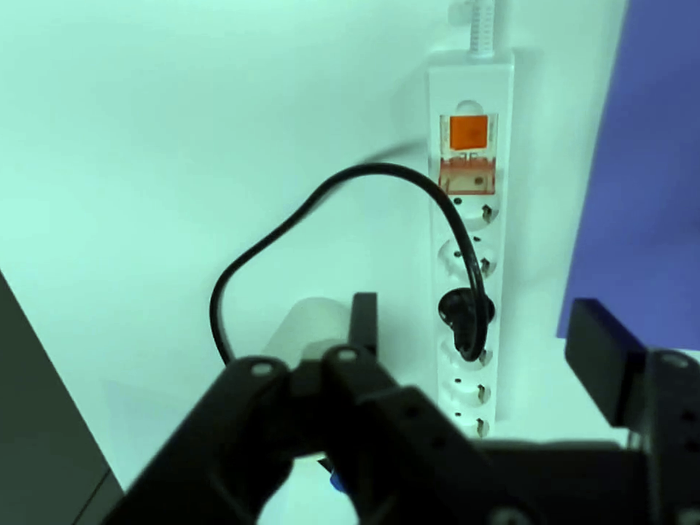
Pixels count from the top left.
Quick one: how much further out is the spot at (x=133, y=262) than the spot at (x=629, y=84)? About 17.1 centimeters.
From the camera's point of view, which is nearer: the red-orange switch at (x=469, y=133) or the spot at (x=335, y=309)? The red-orange switch at (x=469, y=133).
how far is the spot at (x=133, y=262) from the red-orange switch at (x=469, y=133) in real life About 32.1 centimeters.
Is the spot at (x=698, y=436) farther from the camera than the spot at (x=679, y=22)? No.
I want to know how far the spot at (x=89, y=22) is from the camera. About 36.2 centimeters.
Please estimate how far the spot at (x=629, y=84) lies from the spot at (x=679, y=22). About 3.9 centimeters.
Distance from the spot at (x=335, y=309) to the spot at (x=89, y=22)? About 26.8 centimeters.
